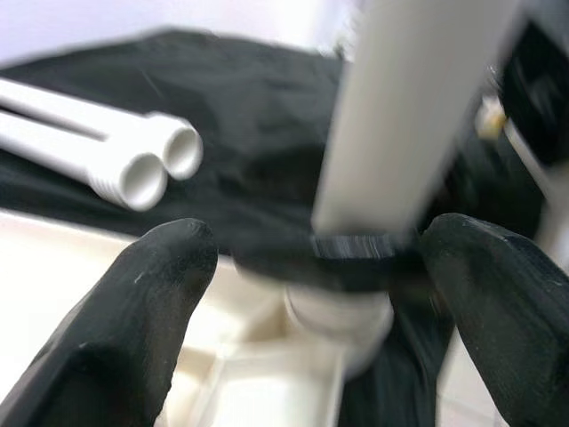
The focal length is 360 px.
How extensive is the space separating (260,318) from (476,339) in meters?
0.121

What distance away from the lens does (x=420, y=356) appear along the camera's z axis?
18.5 cm

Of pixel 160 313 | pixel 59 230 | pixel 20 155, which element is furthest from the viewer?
pixel 20 155

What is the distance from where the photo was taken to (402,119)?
100 mm

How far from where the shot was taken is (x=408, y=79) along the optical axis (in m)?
0.094

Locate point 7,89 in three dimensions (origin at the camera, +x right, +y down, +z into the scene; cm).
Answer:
(-26.3, -11.2, 33.7)

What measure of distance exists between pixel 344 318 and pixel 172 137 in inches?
7.74

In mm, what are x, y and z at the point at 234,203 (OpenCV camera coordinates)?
(-41, -5, 277)

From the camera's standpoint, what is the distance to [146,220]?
0.251 meters

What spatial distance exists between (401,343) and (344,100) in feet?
0.450

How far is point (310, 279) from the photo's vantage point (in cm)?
11.4

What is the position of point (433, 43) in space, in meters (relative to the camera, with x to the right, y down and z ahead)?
(0.036, -0.041, 0.088)

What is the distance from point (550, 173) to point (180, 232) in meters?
0.108

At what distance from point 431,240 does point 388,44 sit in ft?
0.171

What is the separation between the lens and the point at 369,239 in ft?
0.352

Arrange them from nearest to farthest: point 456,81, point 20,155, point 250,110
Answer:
point 456,81, point 20,155, point 250,110

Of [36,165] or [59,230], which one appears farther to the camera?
[36,165]

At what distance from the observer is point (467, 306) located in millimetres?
80

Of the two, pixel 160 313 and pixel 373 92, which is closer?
pixel 160 313

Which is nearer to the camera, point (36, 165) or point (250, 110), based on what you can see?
point (36, 165)

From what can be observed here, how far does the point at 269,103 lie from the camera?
419 mm

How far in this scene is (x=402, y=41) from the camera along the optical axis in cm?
9.0

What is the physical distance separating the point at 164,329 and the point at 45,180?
10.31 inches
